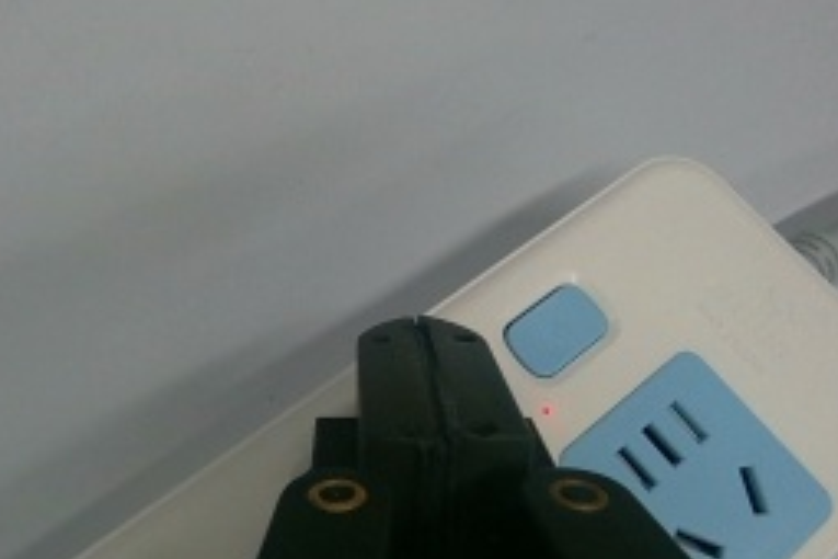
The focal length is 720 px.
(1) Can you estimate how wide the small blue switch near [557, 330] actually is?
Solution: approximately 1.1 cm
